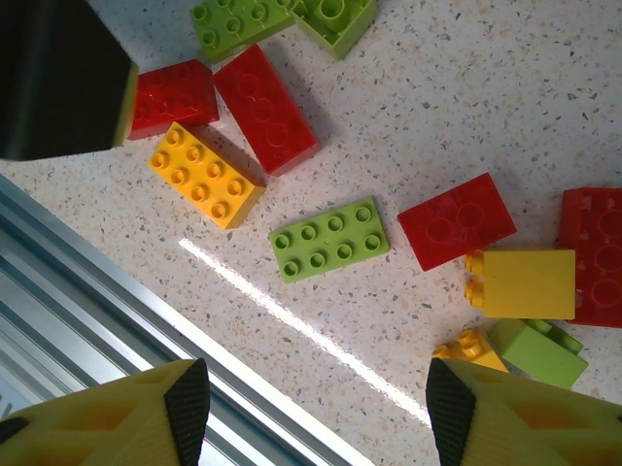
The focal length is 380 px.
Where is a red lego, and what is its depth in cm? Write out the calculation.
Location: (465, 218)
Opposite edges: (411, 244), (501, 202)
Apparent span = √((501 - 411)² + (244 - 202)²) = 99 px
Physical span ≈ 4.7 cm
Depth = focal length · physical span / apparent span = 380 · 4.7 / 99 = 18.0 cm
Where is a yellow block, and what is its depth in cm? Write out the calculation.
Location: (517, 283)
Opposite edges: (519, 250), (519, 317)
Apparent span = 317 - 250 = 67 px
Physical span ≈ 3.1 cm
Depth = focal length · physical span / apparent span = 380 · 3.1 / 67 = 17.6 cm
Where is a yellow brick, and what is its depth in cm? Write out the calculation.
Location: (224, 193)
Opposite edges: (159, 145), (248, 211)
Apparent span = √((248 - 159)² + (211 - 145)²) = 111 px
Physical span ≈ 6.5 cm
Depth = focal length · physical span / apparent span = 380 · 6.5 / 111 = 22.3 cm
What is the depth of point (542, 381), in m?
0.173
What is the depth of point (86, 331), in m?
0.270
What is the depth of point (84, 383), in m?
0.271
